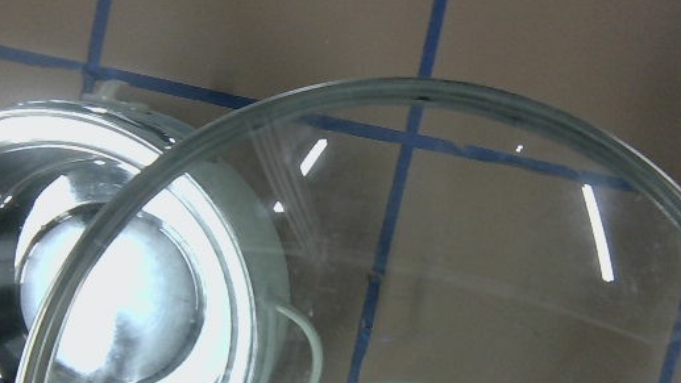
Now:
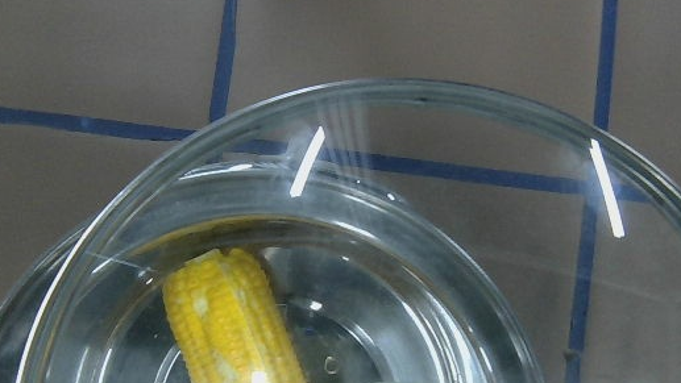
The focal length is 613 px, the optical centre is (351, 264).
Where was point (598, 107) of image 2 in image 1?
[421, 68]
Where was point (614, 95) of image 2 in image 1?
[436, 59]
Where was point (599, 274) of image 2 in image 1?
[405, 214]
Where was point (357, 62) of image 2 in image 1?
[215, 12]
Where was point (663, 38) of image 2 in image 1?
[488, 10]
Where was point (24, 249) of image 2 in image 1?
out of view
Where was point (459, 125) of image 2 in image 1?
[297, 75]
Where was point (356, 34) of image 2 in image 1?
out of view
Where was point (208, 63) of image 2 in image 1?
[90, 4]
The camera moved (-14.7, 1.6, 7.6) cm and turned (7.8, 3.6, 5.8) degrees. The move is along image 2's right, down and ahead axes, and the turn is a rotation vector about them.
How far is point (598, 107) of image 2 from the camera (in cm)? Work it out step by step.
Match in image 1: (421, 68)
Lens distortion: small
With the camera's turn undone = (421, 68) rotated by (-7.8, -3.6, -5.8) degrees = (365, 153)
Disparity in x = 365 − 598 = -233 px
Pixels from centre = 365 − 351 = 14 px
Depth = (focal length × move right − pixels from centre × move ahead) ÷ disparity = (613 × (-14.7) − 14 × 7.6) ÷ (-233) = (-9011.1 − 106.4) ÷ (-233) = -9117.5 ÷ (-233) = 39.1 cm
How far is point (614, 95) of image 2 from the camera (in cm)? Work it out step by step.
Match in image 1: (436, 59)
Lens distortion: small
With the camera's turn undone = (436, 59) rotated by (-7.8, -3.6, -5.8) degrees = (379, 144)
Disparity in x = 379 − 614 = -235 px
Pixels from centre = 379 − 351 = 28 px
Depth = (focal length × move right − pixels from centre × move ahead) ÷ disparity = (613 × (-14.7) − 28 × 7.6) ÷ (-235) = (-9011.1 − 212.8) ÷ (-235) = -9223.9 ÷ (-235) = 39.3 cm
